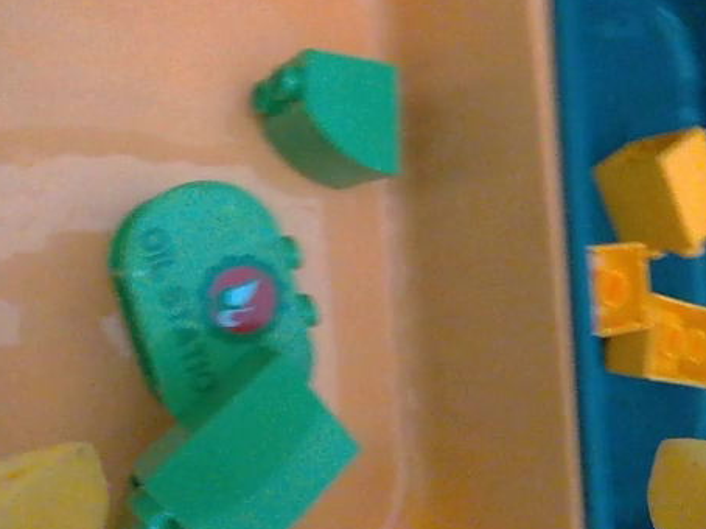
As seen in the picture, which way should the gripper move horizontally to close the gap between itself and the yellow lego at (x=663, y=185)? right
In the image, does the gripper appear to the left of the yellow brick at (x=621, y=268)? Yes.
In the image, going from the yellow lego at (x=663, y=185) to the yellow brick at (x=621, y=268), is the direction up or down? down
